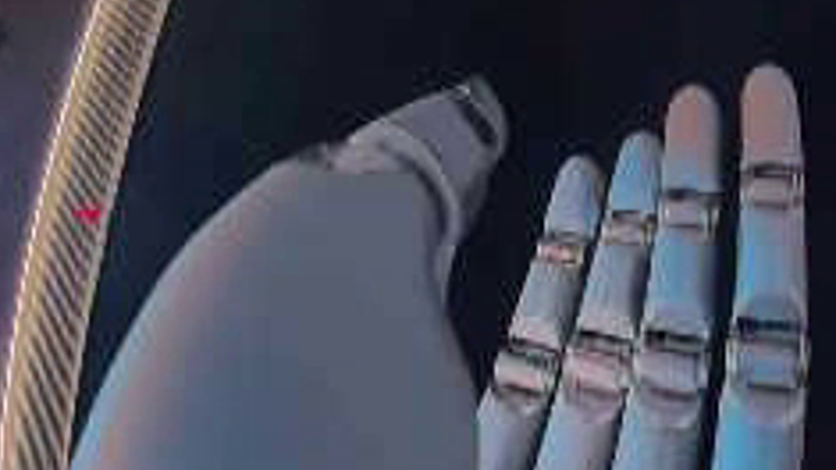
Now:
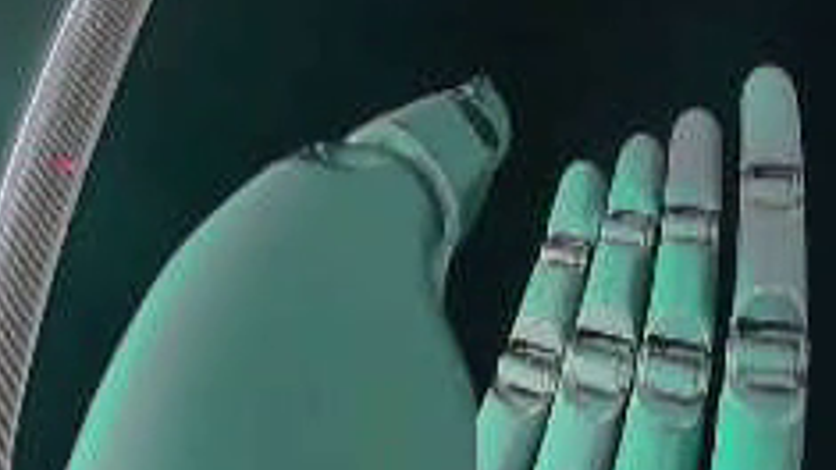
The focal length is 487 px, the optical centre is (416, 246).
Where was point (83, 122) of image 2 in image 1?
[101, 170]
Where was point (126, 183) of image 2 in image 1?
[149, 225]
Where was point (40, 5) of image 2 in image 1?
[47, 62]
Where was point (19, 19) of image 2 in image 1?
[28, 79]
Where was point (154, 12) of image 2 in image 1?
[160, 51]
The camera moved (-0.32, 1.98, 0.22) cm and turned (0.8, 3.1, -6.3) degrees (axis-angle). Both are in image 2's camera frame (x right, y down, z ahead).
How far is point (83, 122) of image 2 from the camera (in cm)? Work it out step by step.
Match in image 1: (101, 170)
Lens distortion: too large to triangulate
Depth ≈ 114.4 cm
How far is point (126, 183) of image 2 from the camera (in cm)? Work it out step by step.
Match in image 1: (149, 225)
Lens distortion: too large to triangulate
Depth ≈ 105.5 cm
